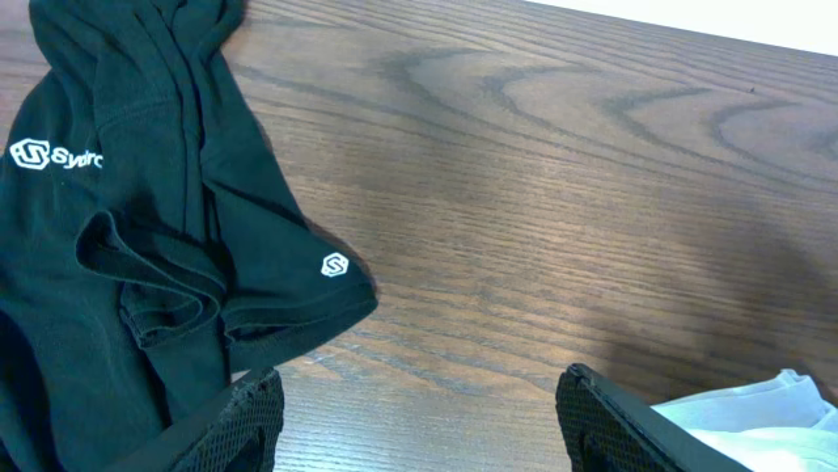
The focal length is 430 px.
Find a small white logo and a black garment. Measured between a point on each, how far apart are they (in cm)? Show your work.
Small white logo: at (33, 157), depth ≈ 29.3 cm
Black garment: at (176, 286), depth ≈ 25.9 cm
Offset in the image plane ≈ 14.7 cm
Depth offset = 29.3 - 25.9 = 3.4 cm
Total distance = √(offset in the image plane² + depth offset²) = √(14.7² + 3.4²) = 15.1 cm
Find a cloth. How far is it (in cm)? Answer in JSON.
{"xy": [766, 421], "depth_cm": 30.8}
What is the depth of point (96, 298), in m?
0.260
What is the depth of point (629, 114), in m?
0.376
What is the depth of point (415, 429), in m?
0.289
